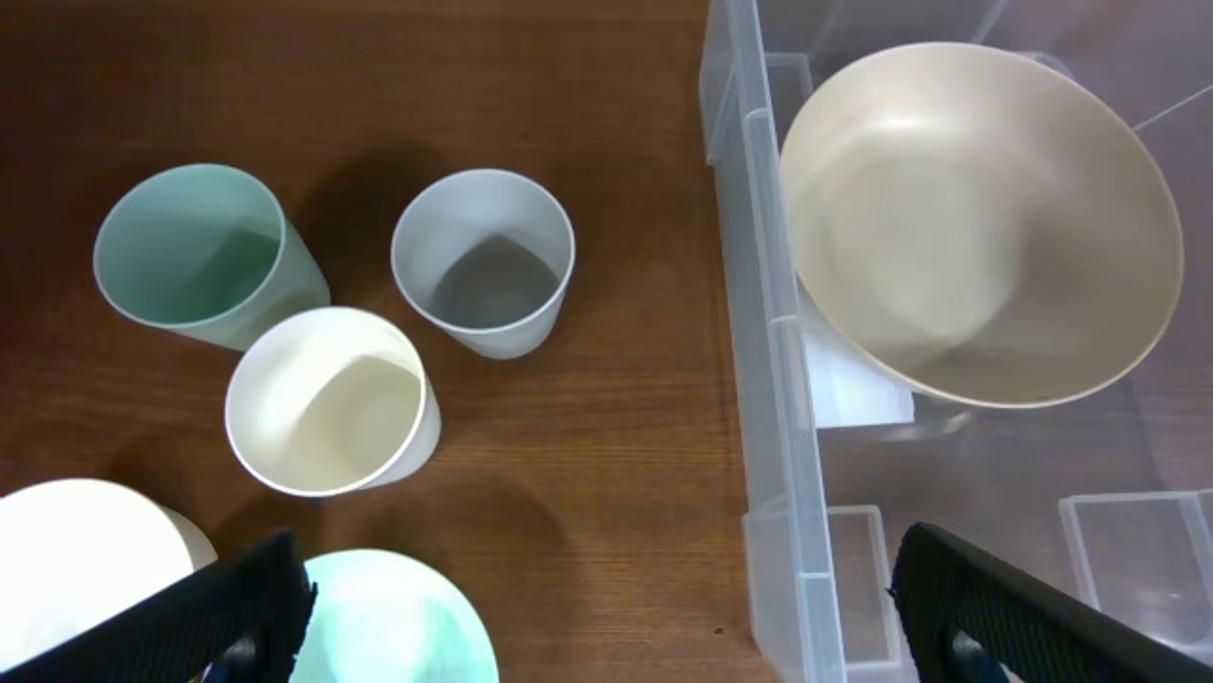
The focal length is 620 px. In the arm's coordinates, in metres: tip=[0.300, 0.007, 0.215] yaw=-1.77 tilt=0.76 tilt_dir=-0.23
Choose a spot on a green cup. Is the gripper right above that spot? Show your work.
Green cup: pixel (203, 266)
Spot straight below the gripper: (592, 545)
Error right in the picture ≈ -0.198 m
Error up in the picture ≈ 0.133 m
Picture right, in the arm's axes = (cos(yaw), sin(yaw)) = (cos(-1.77), sin(-1.77)) = (-0.198, -0.980)
Picture up, in the arm's axes = (-sin(yaw), cos(yaw)) = (0.980, -0.198)
Move = error right * picture right + error up * picture up = -0.198 * (-0.198, -0.980) + 0.133 * (0.980, -0.198) = (0.170, 0.168) m
Target = tip + move = (0.300, 0.007) + (0.170, 0.168) = (0.470, 0.175) m
Length of the move = sqrt(0.170^2 + 0.168^2) = 0.239 m
Lined up (within 0.02 m)? 0.239 >= 0.02, so no
